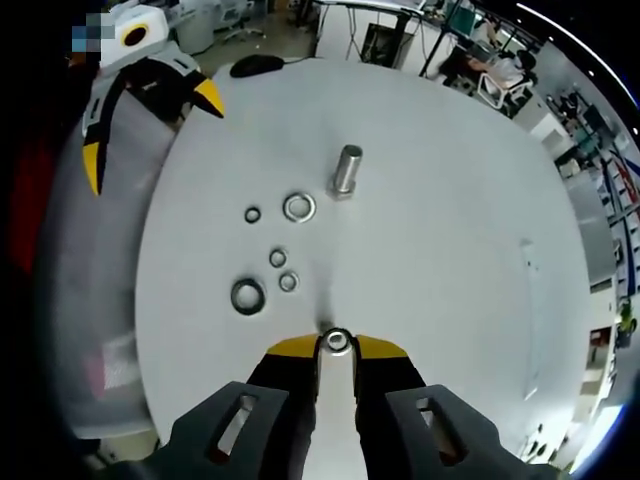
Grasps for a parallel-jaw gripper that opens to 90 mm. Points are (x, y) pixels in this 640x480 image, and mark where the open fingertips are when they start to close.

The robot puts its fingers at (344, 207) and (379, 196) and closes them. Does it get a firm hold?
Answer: No

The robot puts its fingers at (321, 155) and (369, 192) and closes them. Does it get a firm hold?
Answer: Yes

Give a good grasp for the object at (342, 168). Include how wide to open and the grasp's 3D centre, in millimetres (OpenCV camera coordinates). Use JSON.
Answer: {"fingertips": [[325, 168], [365, 180]], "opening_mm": 41, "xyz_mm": [17, -68, 199]}

